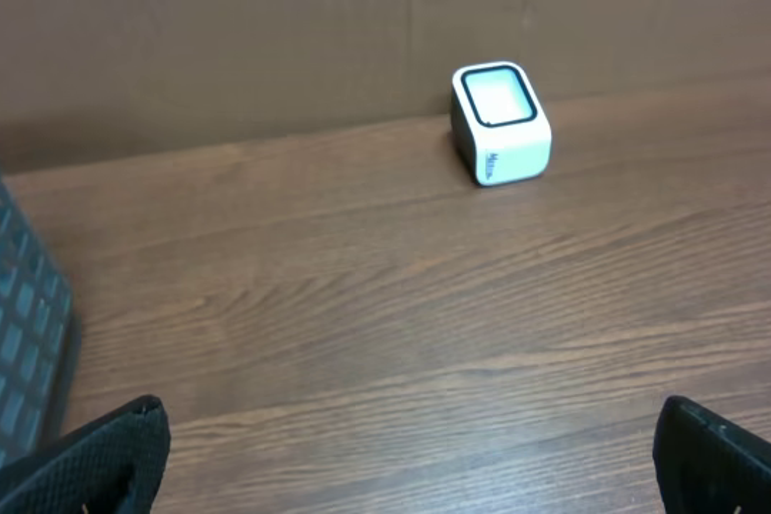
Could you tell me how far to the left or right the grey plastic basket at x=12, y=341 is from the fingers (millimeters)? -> left 252mm
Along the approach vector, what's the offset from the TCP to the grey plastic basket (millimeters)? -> about 170mm
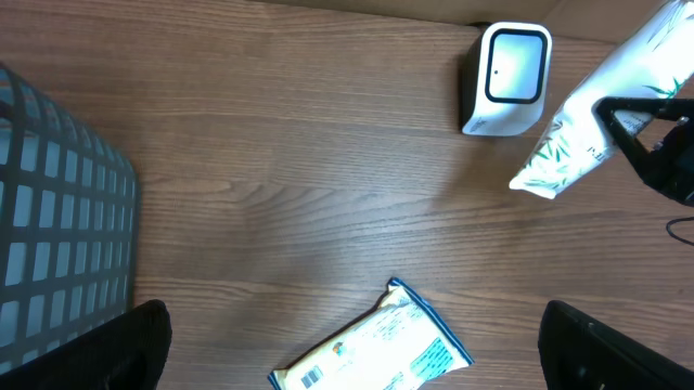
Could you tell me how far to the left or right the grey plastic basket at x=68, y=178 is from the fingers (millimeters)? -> left 215mm
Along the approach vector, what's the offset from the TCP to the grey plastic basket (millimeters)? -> about 175mm
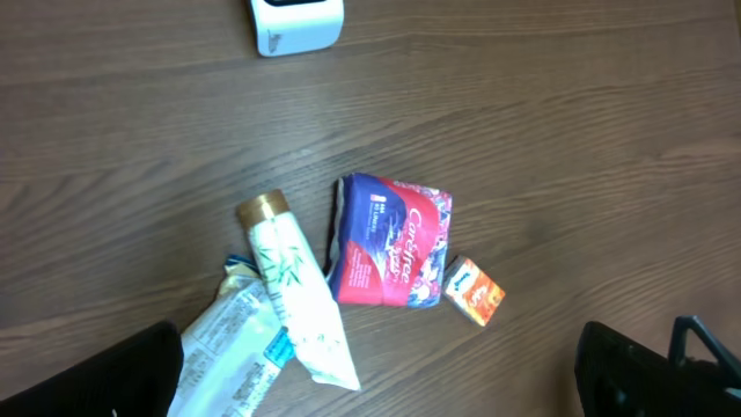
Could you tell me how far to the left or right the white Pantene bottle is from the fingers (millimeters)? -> left 65mm
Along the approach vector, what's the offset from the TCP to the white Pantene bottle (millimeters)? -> about 215mm
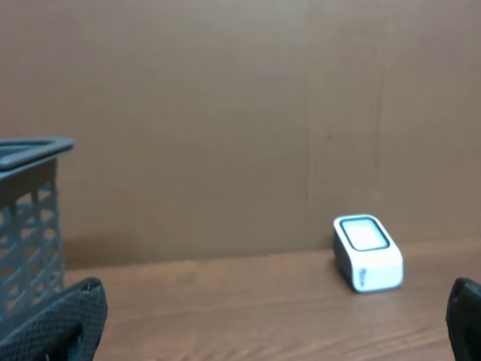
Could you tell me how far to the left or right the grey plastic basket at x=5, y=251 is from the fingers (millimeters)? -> left 215mm
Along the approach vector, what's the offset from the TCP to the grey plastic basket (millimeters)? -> about 138mm
